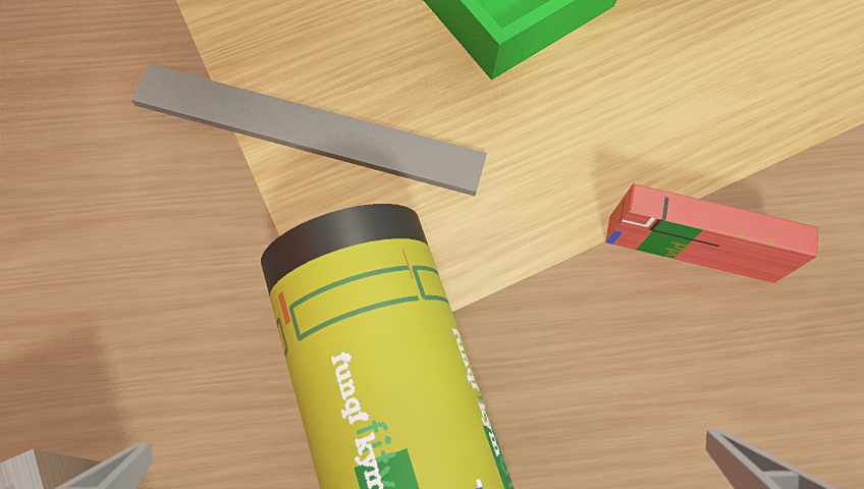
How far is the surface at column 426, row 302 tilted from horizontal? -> 41 degrees
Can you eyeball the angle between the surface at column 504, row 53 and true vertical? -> 0 degrees
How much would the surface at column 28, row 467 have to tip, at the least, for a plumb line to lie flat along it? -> 90 degrees
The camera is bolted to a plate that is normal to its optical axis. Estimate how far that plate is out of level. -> 21 degrees
